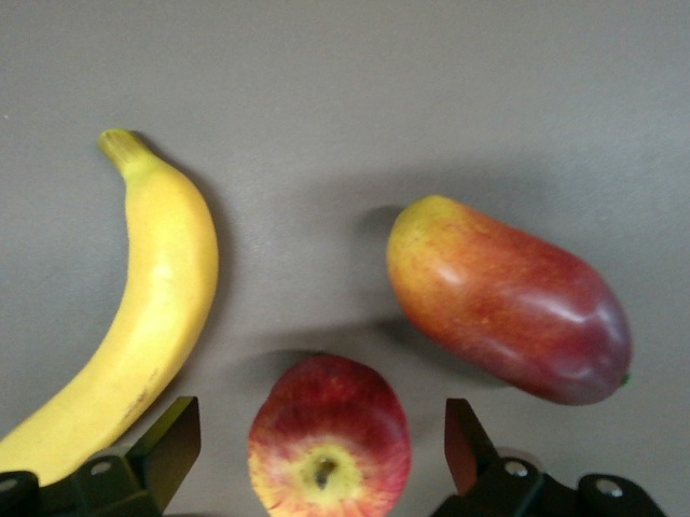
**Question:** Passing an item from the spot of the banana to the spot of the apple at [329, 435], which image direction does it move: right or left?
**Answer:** Right

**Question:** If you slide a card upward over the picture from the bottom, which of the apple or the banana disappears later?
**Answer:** The banana

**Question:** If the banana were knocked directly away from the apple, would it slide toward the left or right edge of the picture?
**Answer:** Left

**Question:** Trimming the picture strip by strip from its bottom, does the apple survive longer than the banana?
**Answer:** No

